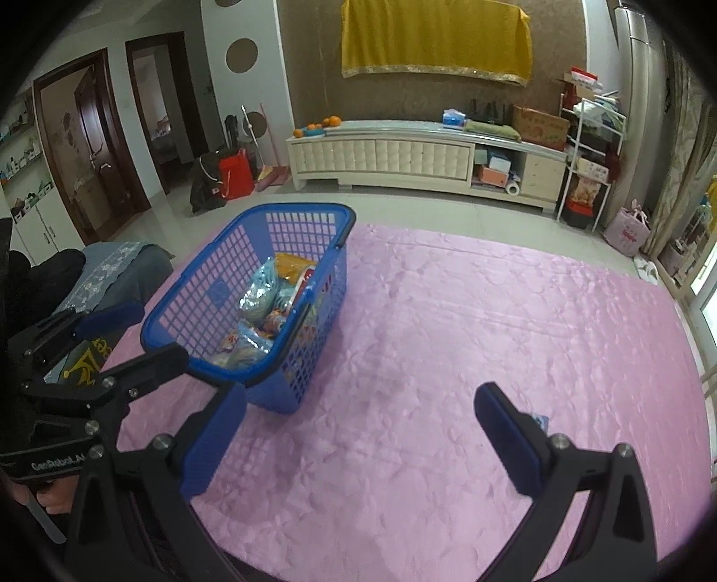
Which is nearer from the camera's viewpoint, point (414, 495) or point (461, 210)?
point (414, 495)

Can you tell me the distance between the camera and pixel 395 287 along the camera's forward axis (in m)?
0.40

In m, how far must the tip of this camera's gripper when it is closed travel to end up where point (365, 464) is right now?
0.16

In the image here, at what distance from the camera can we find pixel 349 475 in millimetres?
228

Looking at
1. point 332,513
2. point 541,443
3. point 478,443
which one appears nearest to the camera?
point 541,443

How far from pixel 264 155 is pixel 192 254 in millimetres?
1707

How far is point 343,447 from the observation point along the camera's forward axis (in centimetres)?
24.9

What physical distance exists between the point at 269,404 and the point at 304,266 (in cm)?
18.6

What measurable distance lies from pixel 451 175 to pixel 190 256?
1.38 metres

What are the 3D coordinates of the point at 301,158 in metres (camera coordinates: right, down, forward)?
(-0.364, -0.902, 1.500)

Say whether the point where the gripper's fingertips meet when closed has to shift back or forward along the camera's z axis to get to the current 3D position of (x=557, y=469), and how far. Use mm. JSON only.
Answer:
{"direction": "back", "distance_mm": 79}

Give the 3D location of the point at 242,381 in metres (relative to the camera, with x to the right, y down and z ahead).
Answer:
(-0.083, 0.054, 0.175)

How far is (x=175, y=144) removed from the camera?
2.54m

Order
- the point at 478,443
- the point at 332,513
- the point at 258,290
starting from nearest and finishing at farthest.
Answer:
the point at 332,513, the point at 478,443, the point at 258,290

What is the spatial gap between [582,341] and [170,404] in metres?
0.57

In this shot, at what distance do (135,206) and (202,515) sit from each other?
3114 millimetres

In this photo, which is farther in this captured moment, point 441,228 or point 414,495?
point 441,228

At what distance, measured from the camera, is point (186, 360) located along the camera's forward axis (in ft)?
0.37

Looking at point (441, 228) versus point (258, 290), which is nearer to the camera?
point (258, 290)

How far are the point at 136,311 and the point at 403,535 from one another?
0.29m

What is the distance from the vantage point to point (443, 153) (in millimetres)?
1279

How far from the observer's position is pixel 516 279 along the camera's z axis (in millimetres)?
390

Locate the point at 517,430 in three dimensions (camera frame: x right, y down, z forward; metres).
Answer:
(0.050, 0.040, 0.070)

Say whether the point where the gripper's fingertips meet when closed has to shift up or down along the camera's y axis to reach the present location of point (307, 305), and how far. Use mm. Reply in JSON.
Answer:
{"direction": "up", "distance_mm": 35}

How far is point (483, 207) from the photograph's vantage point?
53.85 inches

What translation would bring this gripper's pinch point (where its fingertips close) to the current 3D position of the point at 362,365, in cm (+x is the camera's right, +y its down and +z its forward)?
(0.1, 3.5, 18.4)

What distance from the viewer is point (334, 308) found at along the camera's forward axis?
0.34 m
